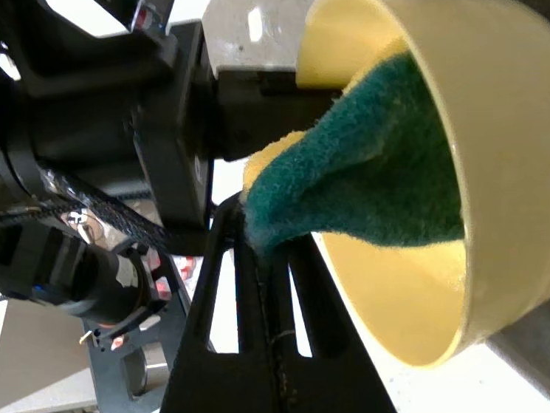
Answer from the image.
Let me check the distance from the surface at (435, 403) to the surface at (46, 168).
Around 249 mm.
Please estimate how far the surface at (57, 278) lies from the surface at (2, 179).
Estimated: 278 mm.
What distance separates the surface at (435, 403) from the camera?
Its depth is about 286 mm.
